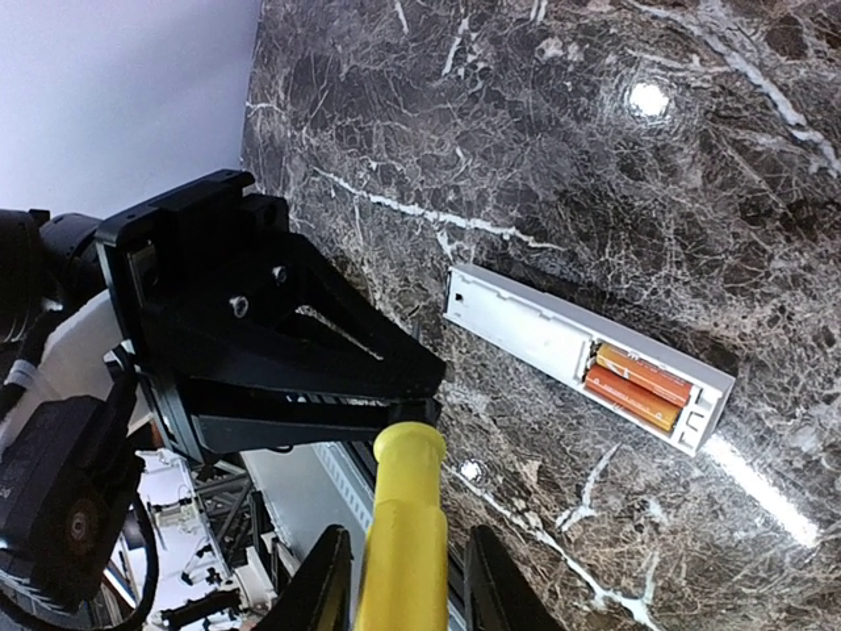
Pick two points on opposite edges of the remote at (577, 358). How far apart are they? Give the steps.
Physical span ≈ 3.2 cm
Endpoints: (565, 383), (599, 316)
Span in pixels = √((599 - 565)² + (383 - 316)²) = 75 px
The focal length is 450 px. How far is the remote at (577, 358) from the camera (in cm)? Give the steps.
Distance = focal length × physical span / span in pixels = 450 × 3.2 / 75 = 19.2 cm
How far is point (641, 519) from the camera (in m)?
0.184
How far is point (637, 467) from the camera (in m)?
0.184
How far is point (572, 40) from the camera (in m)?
0.173
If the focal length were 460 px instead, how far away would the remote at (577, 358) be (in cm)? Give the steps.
Distance = focal length × physical span / span in pixels = 460 × 3.2 / 75 = 19.6 cm
